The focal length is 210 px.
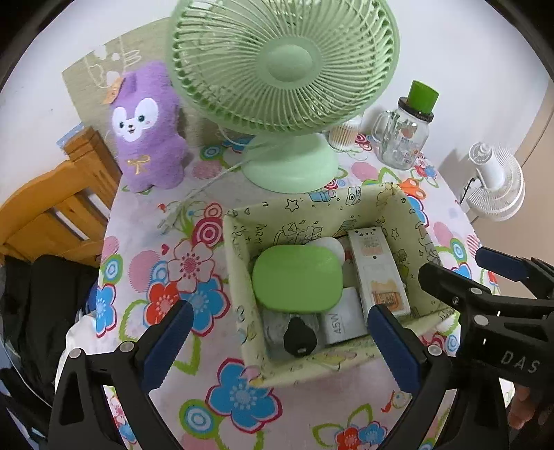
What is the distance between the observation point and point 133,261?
10.48 inches

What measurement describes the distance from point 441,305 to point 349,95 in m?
0.220

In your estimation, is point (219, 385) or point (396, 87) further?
point (396, 87)

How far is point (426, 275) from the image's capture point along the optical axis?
110 mm

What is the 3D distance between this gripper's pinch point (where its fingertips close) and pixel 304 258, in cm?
9.6

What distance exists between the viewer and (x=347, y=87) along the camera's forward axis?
0.146 metres

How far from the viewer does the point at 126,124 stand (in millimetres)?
226

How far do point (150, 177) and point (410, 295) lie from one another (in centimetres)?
41.7

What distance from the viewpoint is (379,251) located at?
0.221 m

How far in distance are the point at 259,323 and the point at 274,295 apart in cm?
3.3

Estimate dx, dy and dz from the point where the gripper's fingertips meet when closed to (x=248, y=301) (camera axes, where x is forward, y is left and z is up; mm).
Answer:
(34, 24, -13)

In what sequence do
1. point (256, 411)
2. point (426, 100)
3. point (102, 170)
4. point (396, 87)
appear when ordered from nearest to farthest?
1. point (256, 411)
2. point (426, 100)
3. point (102, 170)
4. point (396, 87)

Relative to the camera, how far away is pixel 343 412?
180mm

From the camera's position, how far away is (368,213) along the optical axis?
0.236 m

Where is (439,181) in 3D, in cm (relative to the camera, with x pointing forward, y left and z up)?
(37.0, -36.7, 13.8)

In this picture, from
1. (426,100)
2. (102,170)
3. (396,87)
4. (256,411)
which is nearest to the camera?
(256,411)

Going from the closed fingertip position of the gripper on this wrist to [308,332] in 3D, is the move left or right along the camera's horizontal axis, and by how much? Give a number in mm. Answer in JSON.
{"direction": "right", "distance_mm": 28}

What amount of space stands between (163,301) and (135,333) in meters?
0.065

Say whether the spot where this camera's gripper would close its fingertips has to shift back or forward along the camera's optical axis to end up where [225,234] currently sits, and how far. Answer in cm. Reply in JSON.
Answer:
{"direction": "forward", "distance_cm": 4.9}

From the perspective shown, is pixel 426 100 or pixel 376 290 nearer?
pixel 376 290

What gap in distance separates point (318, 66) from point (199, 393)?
34.4 centimetres

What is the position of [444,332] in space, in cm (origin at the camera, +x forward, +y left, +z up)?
(22.0, -24.1, -13.2)

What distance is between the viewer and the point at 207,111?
0.182 m

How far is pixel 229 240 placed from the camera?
17.6 centimetres

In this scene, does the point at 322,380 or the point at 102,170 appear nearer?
the point at 322,380

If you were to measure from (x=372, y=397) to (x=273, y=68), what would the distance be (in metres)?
0.349

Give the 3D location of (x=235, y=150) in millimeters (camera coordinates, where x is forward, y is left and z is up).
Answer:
(383, 85, 180)
